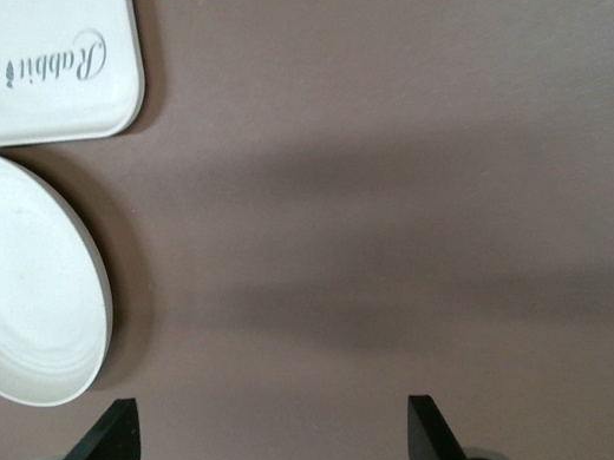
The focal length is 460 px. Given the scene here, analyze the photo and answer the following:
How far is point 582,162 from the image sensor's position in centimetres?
20.3

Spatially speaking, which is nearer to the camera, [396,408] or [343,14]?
[343,14]

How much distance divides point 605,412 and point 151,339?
10.94 inches

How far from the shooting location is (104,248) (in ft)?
1.034

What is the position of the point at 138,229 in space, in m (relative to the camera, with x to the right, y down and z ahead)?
(-0.111, 0.000, 0.300)

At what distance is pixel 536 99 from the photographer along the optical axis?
202mm

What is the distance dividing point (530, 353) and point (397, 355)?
6.9cm

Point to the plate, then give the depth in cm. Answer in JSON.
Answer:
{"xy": [5, 278], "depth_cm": 35.6}

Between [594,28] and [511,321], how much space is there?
0.137 m

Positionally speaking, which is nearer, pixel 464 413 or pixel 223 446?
pixel 464 413

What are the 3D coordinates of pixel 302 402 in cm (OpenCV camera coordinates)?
(-0.3, 11.1, 29.1)

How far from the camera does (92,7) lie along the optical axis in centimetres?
26.3

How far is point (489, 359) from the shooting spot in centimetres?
24.1

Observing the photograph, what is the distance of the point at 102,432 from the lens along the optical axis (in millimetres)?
123

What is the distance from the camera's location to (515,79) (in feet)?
0.666

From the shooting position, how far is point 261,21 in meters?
0.235

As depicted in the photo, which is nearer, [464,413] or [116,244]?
[464,413]

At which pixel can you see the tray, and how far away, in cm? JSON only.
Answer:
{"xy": [18, 48], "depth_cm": 28.8}

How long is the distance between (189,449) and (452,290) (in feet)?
0.774
